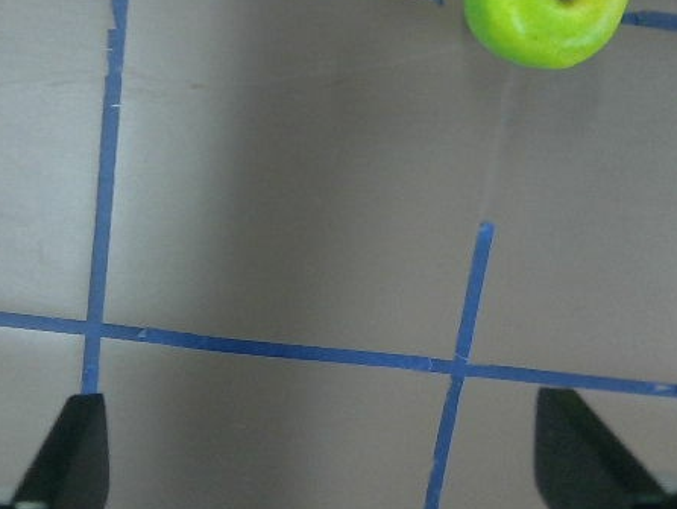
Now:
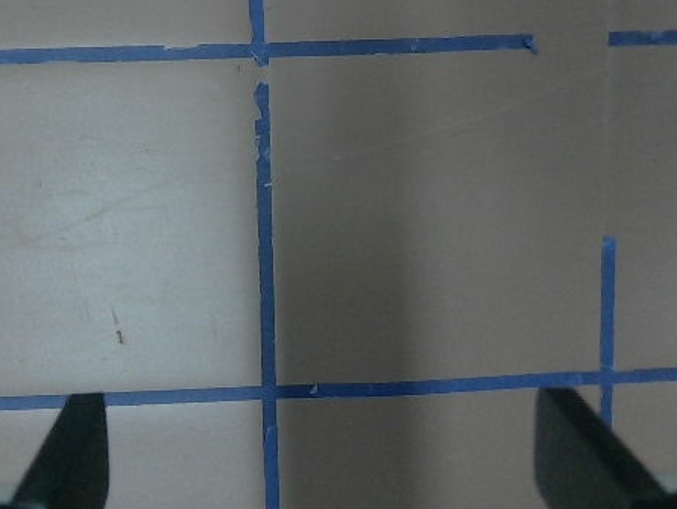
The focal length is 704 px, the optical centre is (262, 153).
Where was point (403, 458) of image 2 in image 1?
[227, 416]
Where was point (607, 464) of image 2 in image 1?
on the gripper
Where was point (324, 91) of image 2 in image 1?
[192, 9]
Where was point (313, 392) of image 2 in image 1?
[142, 336]
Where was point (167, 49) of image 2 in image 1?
out of view
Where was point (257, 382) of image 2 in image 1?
[81, 316]
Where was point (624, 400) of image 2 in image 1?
[474, 394]
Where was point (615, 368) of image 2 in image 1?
[470, 360]
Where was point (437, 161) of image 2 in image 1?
[310, 109]
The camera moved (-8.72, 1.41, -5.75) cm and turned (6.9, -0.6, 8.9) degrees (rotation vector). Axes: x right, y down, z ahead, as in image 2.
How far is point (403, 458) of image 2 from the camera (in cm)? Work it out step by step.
In image 1: (227, 416)
Lens distortion: small
Without the rotation = (227, 416) rotated by (-6.9, 0.6, -8.9) degrees = (283, 519)
Shift in x = 283 − 403 = -120 px
Pixels from centre = 283 − 262 = 21 px
Depth = (focal length × move right − pixels from centre × move ahead) ÷ shift = (704 × (-8.72) − 21 × (-5.75)) ÷ (-120) = (-6138.88 − (-120.75)) ÷ (-120) = -6018.13 ÷ (-120) = 50.2 cm
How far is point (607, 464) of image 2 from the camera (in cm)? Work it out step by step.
In image 1: it moves with the camera, so can't triangulate
Estimated depth ≈ 11.4 cm
